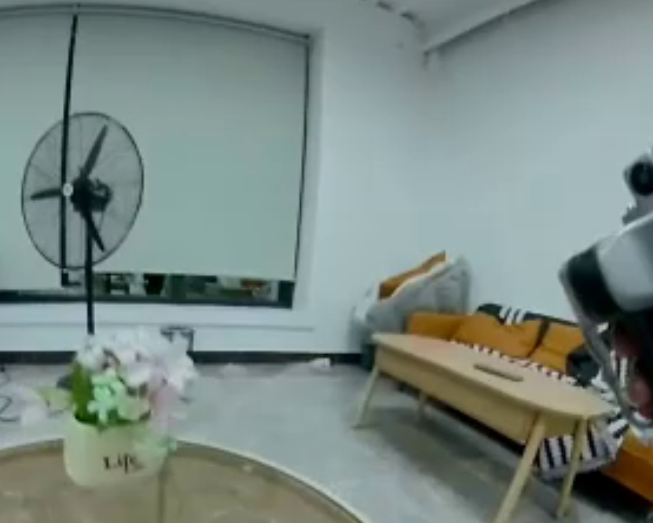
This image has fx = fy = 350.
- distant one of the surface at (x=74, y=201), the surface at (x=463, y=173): the surface at (x=463, y=173)
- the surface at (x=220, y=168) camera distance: 8.7 ft
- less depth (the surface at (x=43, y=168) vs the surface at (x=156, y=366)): the surface at (x=156, y=366)
